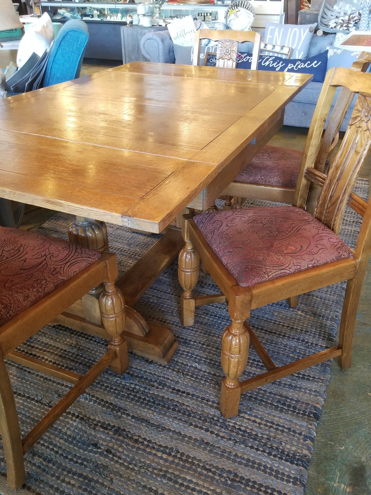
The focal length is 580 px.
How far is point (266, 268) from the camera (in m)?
1.84
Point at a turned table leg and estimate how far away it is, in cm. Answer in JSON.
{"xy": [130, 290], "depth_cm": 232.6}
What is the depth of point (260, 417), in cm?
199.5
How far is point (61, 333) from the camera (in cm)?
230.3
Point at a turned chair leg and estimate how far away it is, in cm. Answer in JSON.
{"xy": [233, 366], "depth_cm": 188.5}
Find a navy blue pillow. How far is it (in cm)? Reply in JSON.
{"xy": [287, 65], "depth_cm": 424.9}
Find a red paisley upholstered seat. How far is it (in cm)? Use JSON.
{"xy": [269, 242], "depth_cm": 192.4}
